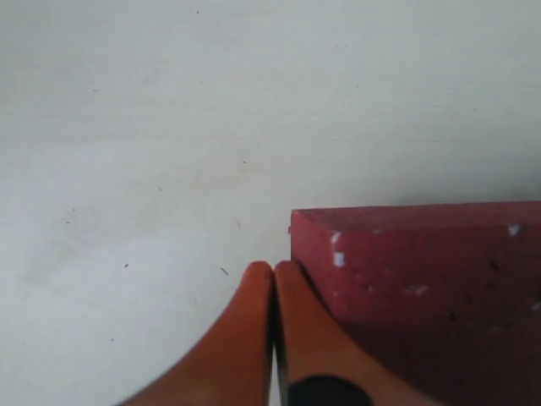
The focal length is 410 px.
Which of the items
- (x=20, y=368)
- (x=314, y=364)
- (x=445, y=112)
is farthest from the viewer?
(x=445, y=112)

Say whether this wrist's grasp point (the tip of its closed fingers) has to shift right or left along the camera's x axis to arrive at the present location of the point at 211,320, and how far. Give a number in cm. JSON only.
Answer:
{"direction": "left", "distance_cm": 2.9}

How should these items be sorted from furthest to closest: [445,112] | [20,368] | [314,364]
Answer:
1. [445,112]
2. [20,368]
3. [314,364]

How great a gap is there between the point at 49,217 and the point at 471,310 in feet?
0.59

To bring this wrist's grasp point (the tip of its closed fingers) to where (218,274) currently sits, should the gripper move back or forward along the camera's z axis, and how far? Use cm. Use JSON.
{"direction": "forward", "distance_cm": 7.9}

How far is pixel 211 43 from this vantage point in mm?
211

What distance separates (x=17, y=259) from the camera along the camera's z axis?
0.636 ft

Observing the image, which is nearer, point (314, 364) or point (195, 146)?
point (314, 364)

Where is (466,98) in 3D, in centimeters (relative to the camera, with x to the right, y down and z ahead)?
(10.1, -4.4, 21.6)

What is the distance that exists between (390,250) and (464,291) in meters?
0.02

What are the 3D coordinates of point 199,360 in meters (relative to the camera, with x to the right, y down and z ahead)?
(-0.012, 0.030, 0.071)

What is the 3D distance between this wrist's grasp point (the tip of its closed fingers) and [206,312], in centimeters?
8.8

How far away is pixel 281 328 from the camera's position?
8.8cm

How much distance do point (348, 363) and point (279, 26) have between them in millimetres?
183

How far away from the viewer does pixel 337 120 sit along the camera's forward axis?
0.692 ft

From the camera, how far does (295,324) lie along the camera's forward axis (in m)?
0.08

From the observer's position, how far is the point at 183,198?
202 millimetres

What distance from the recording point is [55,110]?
20.2 cm

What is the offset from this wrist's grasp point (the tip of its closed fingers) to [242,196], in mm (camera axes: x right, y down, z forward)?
(-15, -26, 84)

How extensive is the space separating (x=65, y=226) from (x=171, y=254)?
0.166ft

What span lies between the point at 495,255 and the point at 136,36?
0.613 feet

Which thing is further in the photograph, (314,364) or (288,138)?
(288,138)

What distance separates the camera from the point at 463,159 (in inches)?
8.38

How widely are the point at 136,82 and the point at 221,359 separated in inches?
6.58

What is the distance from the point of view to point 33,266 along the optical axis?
0.19 meters

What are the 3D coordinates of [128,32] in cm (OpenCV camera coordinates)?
(-7.0, -7.5, 20.9)
